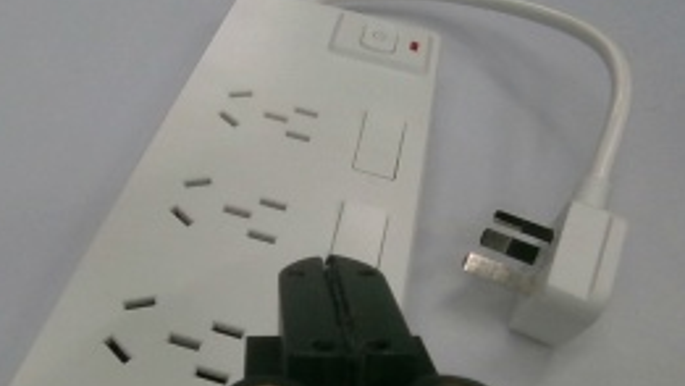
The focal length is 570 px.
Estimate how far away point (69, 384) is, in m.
0.129
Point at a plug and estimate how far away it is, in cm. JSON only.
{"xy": [562, 279], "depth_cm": 15.2}
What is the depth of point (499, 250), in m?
0.182
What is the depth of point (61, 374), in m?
0.130
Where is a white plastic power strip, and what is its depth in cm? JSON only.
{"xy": [276, 179], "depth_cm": 17.2}
